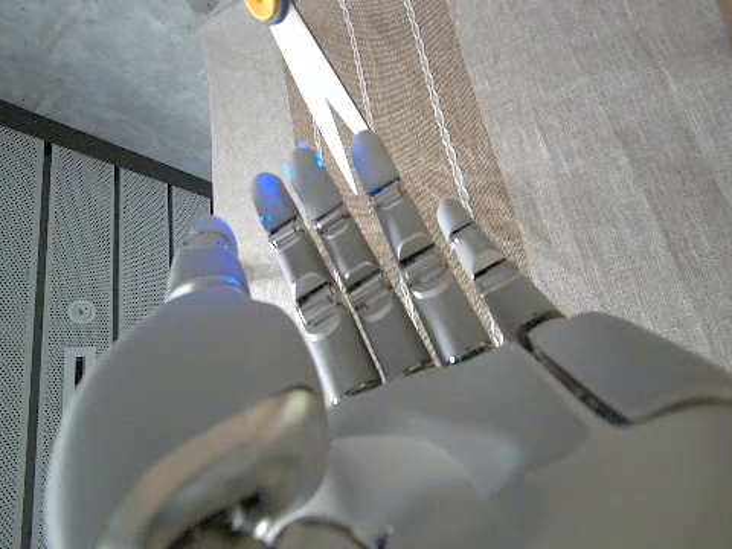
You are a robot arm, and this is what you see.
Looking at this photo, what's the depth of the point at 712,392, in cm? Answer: Its depth is about 4.8 centimeters.
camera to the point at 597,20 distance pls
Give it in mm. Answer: Roughly 414 millimeters from the viewpoint.
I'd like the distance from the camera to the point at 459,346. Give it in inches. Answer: About 4.2 inches.
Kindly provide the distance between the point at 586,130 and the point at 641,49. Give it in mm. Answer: About 94 millimeters, straight-line.
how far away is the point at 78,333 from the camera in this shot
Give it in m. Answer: It's roughly 1.091 meters from the lens.
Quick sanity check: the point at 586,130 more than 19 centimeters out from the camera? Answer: yes
